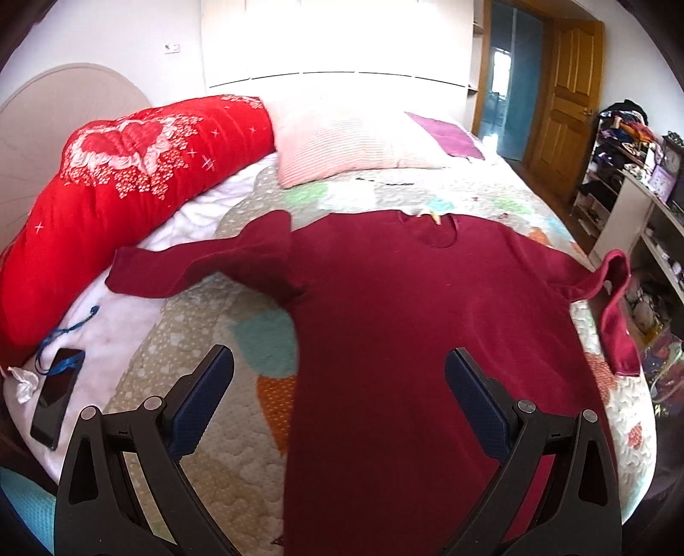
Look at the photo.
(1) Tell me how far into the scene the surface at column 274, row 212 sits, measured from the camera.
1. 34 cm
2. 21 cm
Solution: 1
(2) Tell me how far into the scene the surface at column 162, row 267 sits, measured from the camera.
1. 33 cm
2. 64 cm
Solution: 1
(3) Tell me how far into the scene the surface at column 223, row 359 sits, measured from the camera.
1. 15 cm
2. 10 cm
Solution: 2
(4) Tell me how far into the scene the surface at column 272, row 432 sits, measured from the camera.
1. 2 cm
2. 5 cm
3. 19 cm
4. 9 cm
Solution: 3
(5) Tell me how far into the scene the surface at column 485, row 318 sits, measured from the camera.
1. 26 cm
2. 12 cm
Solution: 1
